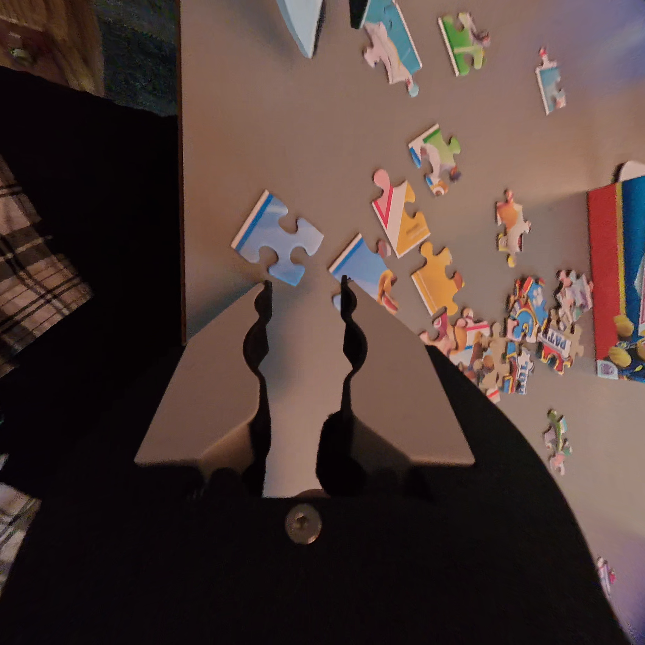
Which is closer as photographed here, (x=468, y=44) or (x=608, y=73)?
(x=468, y=44)

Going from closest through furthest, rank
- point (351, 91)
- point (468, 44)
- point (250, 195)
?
point (250, 195) < point (351, 91) < point (468, 44)

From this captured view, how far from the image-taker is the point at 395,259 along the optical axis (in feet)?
0.63

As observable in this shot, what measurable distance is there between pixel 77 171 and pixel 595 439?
51.5cm

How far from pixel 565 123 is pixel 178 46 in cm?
32.2

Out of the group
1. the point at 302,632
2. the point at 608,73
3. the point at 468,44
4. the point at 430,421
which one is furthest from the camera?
the point at 608,73

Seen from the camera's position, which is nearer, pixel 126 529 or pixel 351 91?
pixel 126 529

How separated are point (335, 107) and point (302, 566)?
0.20m

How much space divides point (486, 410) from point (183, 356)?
0.08 meters

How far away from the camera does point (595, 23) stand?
29.7 cm

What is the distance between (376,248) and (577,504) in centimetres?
31.9

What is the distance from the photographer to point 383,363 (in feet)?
0.29

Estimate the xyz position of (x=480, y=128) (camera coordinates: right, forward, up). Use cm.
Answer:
(11.5, 22.6, 14.3)

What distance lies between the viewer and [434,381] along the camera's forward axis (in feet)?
0.28

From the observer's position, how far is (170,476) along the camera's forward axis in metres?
0.06

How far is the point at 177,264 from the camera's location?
10.10 inches

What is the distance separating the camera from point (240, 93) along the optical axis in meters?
0.14

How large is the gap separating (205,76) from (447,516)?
18.5 cm

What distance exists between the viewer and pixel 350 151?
174 mm

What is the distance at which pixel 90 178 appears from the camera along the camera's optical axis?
221 millimetres

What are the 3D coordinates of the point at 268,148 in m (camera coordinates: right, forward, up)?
(-0.028, 0.151, 0.089)

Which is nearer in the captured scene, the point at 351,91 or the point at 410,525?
the point at 410,525

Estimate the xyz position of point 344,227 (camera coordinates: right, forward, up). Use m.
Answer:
(0.012, 0.175, 0.055)
